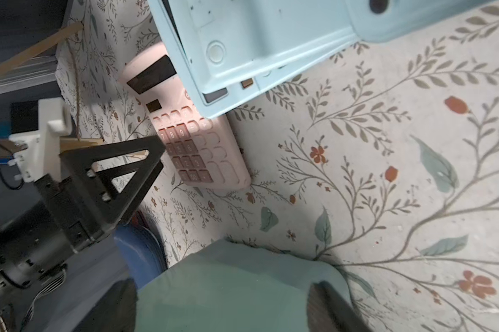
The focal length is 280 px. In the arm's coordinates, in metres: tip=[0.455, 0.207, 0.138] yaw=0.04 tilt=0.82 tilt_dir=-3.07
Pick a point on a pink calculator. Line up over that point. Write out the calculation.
Pink calculator: at (198, 140)
Going straight down, the gripper lands at: (380, 153)
Gap right in the picture ≈ -0.148 m
Gap up in the picture ≈ -0.043 m, ignoring height (the point only appears above the landing spot because of the viewpoint)
Picture right, in the arm's axes = (cos(yaw), sin(yaw)) = (cos(0.04), sin(0.04)) = (0.999, 0.040)
Picture up, in the arm's axes = (-sin(yaw), cos(yaw)) = (-0.040, 0.999)
Move = gap right × picture right + gap up × picture up = -0.148 × (0.999, 0.040) + (-0.043) × (-0.040, 0.999) = (-0.146, -0.049) m
New position = tip + move = (0.455, 0.207) + (-0.146, -0.049) = (0.309, 0.158) m
Distance to move = √((-0.146)² + (-0.049)²) = 0.154 m
Lined up before moving (within 0.02 m)? 0.154 ≥ 0.02, so no
